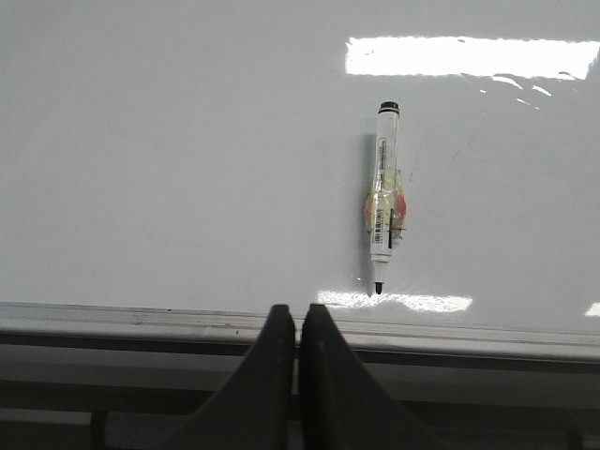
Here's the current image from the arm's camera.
depth excess of point (164, 15) over point (17, 253): 0.059 meters
lens-to-point (31, 110) distance: 0.354 meters
depth at point (210, 193): 0.341 meters
